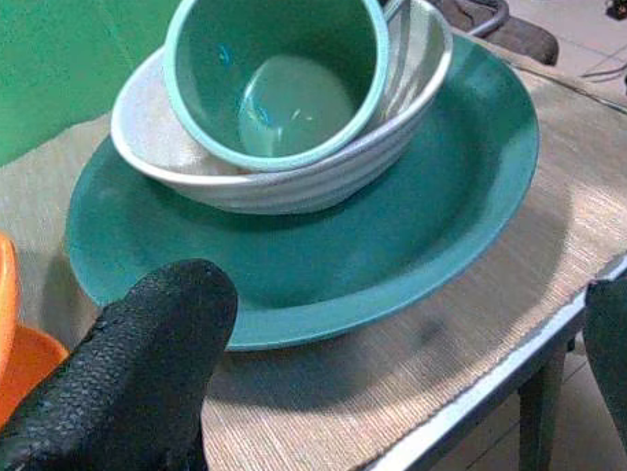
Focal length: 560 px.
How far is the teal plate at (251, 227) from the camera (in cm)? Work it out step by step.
Physical size ≈ 20.4 cm
Edges: (76, 279), (538, 143)
Size in the image = √((538 − 76)² + (279 − 143)²) = 482 px
Depth = focal length × physical size / size in the image = 560 × 20.4 / 482 = 23.7 cm
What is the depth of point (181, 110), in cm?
20.6
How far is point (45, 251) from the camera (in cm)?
30.1
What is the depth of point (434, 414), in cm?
20.0
